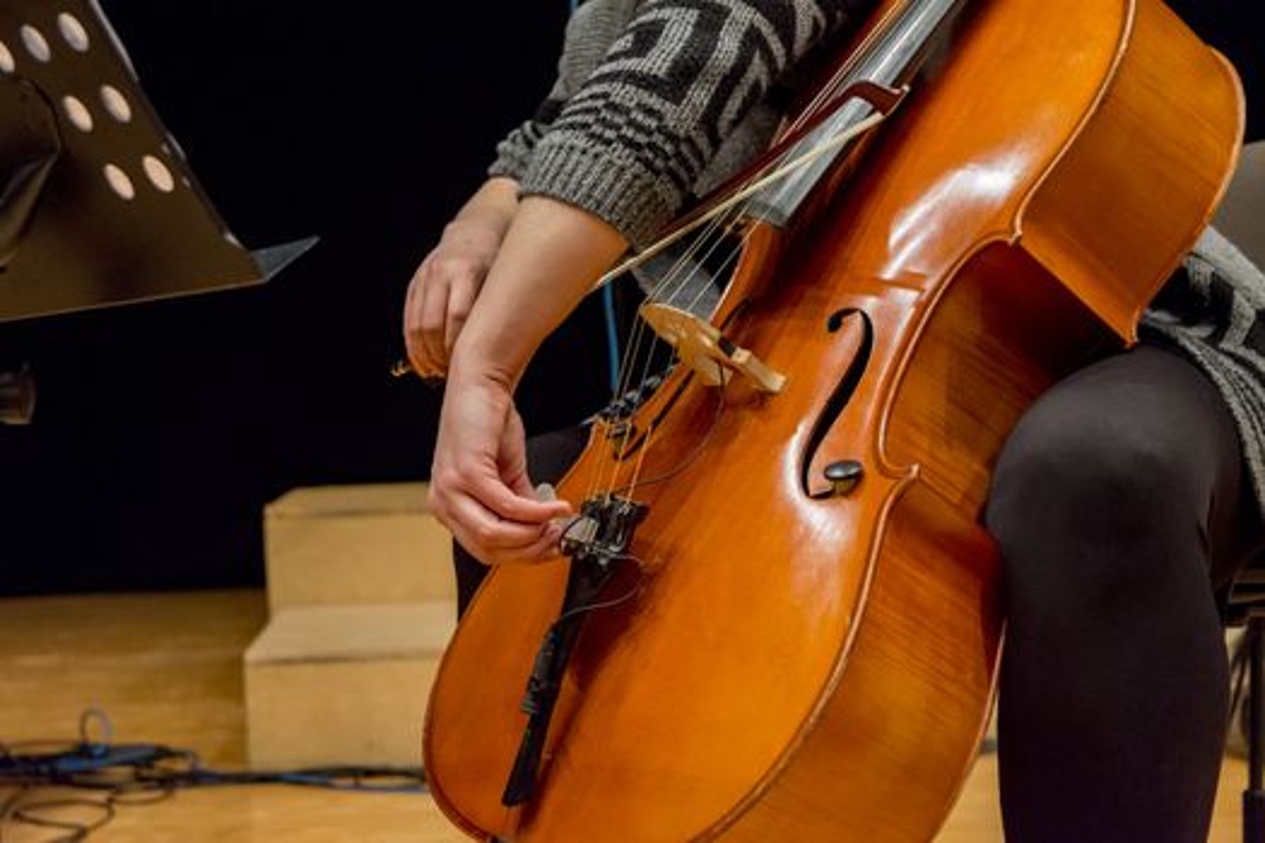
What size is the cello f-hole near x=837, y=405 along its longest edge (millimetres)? 130
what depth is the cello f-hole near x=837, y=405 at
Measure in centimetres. 151.9
